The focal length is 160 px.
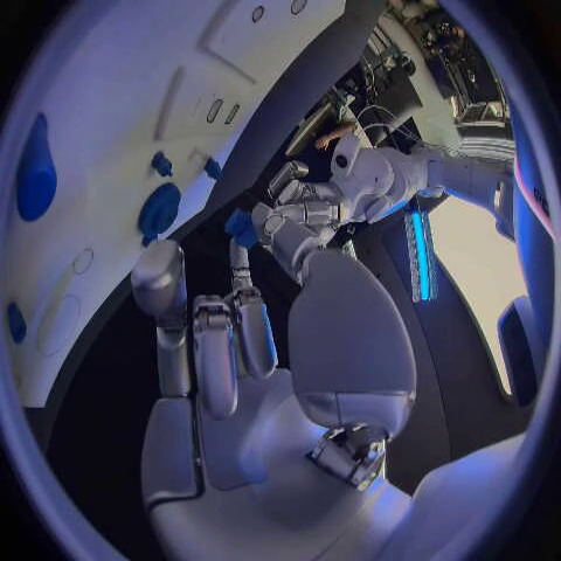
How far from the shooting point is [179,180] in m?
0.163

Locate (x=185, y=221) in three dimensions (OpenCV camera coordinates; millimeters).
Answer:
(-176, -88, 265)

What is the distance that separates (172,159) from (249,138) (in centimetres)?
18.9

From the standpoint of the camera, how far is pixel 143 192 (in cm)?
11.4

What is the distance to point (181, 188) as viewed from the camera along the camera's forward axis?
0.182m

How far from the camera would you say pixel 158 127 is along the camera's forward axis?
0.268 feet

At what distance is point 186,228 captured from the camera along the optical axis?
300mm

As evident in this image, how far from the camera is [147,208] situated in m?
0.128

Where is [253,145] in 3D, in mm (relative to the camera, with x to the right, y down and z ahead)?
(-53, -239, 301)

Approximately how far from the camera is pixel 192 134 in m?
0.118

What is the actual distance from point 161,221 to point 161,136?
86mm

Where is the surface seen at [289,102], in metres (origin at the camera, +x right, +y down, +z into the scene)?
(0.028, -0.307, 0.258)

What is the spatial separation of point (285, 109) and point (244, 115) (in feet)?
0.548

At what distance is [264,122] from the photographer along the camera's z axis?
0.833ft

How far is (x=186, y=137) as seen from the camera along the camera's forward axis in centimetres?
11.3

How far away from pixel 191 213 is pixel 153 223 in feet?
0.432
